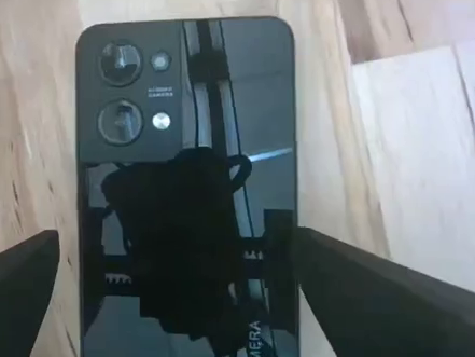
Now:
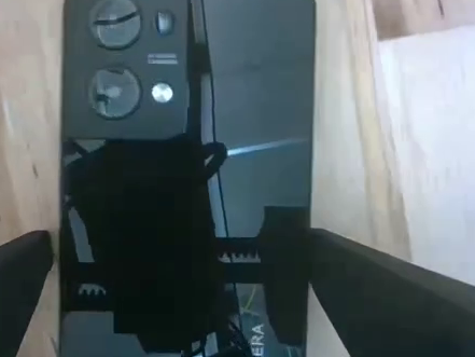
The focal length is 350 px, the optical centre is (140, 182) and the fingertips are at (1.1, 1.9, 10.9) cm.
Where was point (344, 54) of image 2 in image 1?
[320, 77]
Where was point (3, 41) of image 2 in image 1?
[22, 78]
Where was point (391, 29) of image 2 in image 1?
[363, 54]
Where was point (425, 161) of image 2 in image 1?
[398, 171]
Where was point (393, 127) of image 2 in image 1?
[368, 141]
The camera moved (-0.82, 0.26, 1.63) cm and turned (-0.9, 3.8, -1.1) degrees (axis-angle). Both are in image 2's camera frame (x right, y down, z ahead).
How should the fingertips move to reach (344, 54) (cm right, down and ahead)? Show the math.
In image 1: (320, 77)
Lens distortion: small
Corrected for the turn = (320, 77) rotated by (0.9, -3.8, 1.1) degrees = (294, 78)
Disparity in x = 294 − 344 = -50 px
Pixels from centre = 294 − 140 = 154 px
Depth = (focal length × move right − pixels from centre × move ahead) ÷ disparity = (350 × (-0.82) − 154 × 1.63) ÷ (-50) = (-287 − 251.02) ÷ (-50) = -538.02 ÷ (-50) = 10.8 cm
Right of the camera = (x − centre x) × depth ÷ focal length = (344 − 140) × 10.8 ÷ 350 = 6.3 cm
Down from the camera = (y − centre y) × depth ÷ focal length = (54 − 182) × 10.8 ÷ 350 = -3.9 cm
From the fingertips = (right, down, depth) − fingertips = (6.3, -3.9, 10.8) − (1.1, 1.9, 10.9) = (5.2, -5.8, -0.1) cm
Between the fingers? no
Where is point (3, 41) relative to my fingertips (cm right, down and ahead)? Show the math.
In image 1: (22, 78)
Lens distortion: small
Corrected for the turn = (22, 78) rotated by (0.9, -3.8, 1.1) degrees = (-3, 67)
Disparity in y = 67 − 41 = 26 px
Pixels from centre = 67 − 182 = -115 px
Depth = (focal length × move down − pixels from centre × move ahead) ÷ disparity = (350 × 0.26 − (-115) × 1.63) ÷ 26 = (91 − (-187.45)) ÷ 26 = 278.45 ÷ 26 = 10.7 cm
Right of the camera = (x − centre x) × depth ÷ focal length = (3 − 140) × 10.7 ÷ 350 = -4.2 cm
Down from the camera = (y − centre y) × depth ÷ focal length = (41 − 182) × 10.7 ÷ 350 = -4.3 cm
From the fingertips = (right, down, depth) − fingertips = (-4.2, -4.3, 10.7) − (1.1, 1.9, 10.9) = (-5.3, -6.2, -0.2) cm
Between the fingers? no
